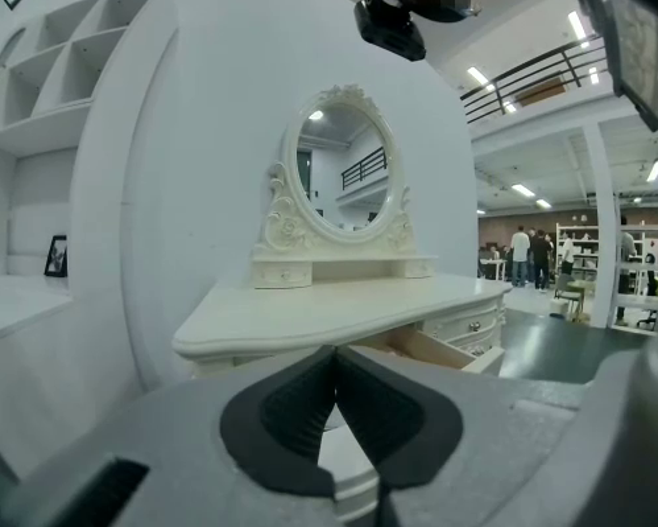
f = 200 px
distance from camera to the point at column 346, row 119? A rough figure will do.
75 cm
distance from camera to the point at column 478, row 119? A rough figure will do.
267 cm
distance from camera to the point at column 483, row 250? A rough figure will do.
588 cm
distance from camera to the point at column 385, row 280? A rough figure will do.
72 cm
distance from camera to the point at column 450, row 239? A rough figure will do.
106 cm
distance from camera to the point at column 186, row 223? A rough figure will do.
58 cm
